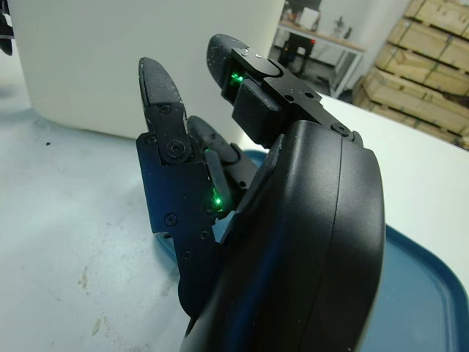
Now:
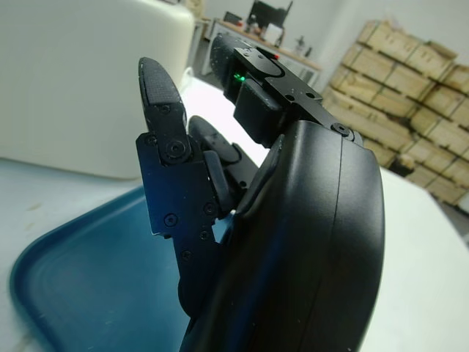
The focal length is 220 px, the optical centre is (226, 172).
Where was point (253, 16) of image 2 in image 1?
[287, 2]
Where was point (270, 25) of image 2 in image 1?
[306, 9]
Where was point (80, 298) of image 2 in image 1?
hidden
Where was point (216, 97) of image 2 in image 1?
hidden
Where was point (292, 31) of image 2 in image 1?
[329, 12]
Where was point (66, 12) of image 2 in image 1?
out of view
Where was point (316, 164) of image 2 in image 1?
on the gripper
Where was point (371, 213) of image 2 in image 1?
on the gripper
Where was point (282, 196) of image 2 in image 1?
on the gripper
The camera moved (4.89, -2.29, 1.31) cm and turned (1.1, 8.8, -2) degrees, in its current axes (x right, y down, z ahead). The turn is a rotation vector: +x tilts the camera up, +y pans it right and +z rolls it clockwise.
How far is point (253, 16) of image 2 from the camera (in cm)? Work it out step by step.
Match in image 1: (287, 2)
Lens distortion: small
Without the rotation = (287, 2) rotated by (-1.1, -8.8, 2) degrees = (257, 15)
Shift in x = 257 - 253 = 4 px, too small to triangulate
Depth ~ 324.5 cm
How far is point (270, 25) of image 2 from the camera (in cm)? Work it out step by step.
Match in image 1: (306, 9)
Lens distortion: small
Without the rotation = (306, 9) rotated by (-1.1, -8.8, 2) degrees = (274, 24)
Shift in x = 274 - 270 = 4 px, too small to triangulate
Depth ~ 327.2 cm
